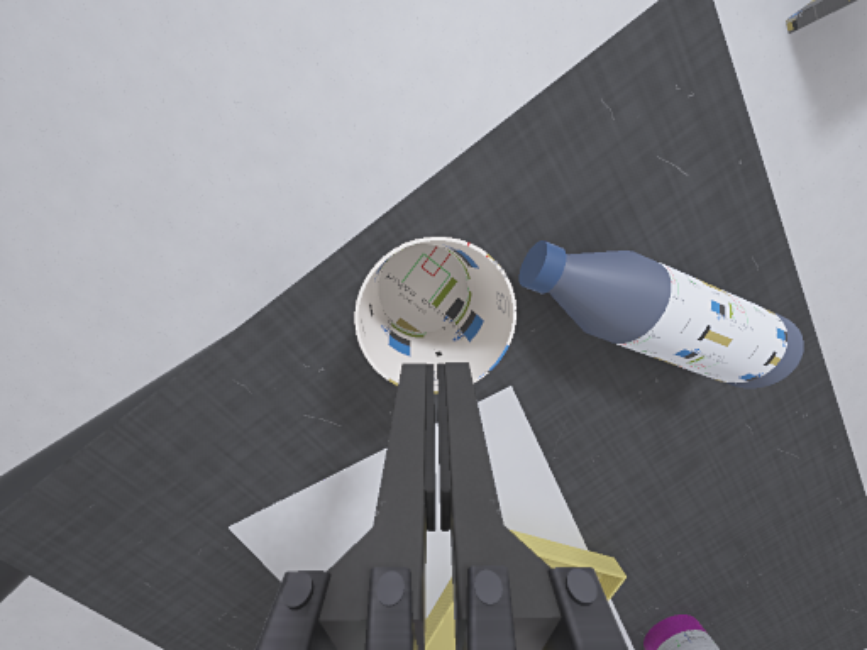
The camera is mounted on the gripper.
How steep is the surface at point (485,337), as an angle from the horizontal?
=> 87 degrees
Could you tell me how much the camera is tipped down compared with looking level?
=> 72 degrees
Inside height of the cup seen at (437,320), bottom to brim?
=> 7.8 centimeters
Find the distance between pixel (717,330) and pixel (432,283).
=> 17.7 centimeters
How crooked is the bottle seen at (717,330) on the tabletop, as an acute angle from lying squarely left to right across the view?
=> 20 degrees
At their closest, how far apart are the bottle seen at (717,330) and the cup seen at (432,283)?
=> 2.7 centimeters
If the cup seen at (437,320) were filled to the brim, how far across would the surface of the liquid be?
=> 7.1 centimeters
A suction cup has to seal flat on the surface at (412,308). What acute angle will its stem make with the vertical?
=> 0 degrees
